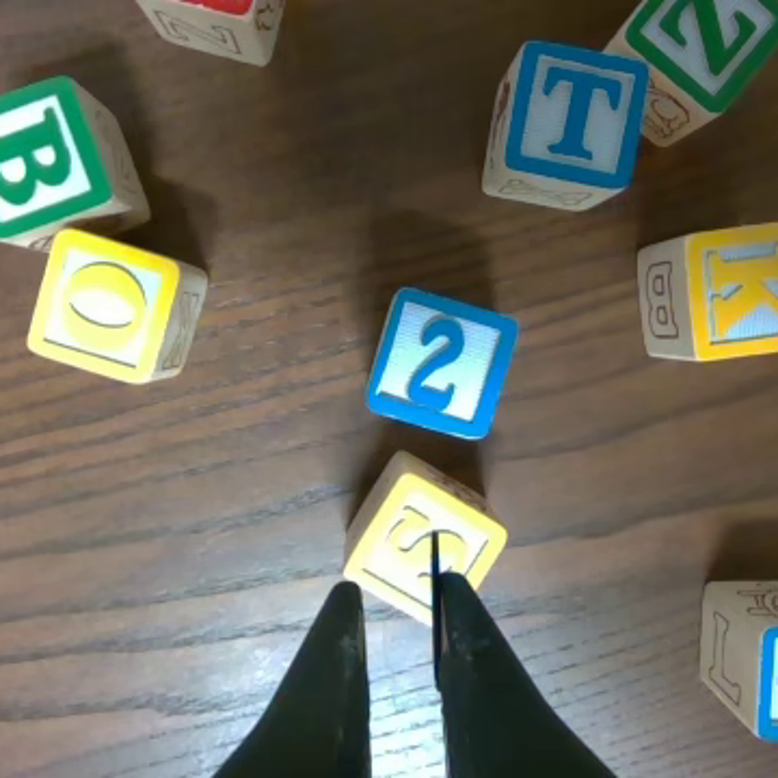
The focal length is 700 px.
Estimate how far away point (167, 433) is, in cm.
19.3
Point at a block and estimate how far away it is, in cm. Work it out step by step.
Location: (48, 165)
Endpoints: (20, 89), (68, 223)
Apparent size = √((68 − 20)² + (223 − 89)²) = 142 px
Physical size ≈ 3.2 cm
Depth = focal length × physical size / apparent size = 700 × 3.2 / 142 = 15.8 cm
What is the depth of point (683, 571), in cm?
20.1
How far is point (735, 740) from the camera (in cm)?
20.6
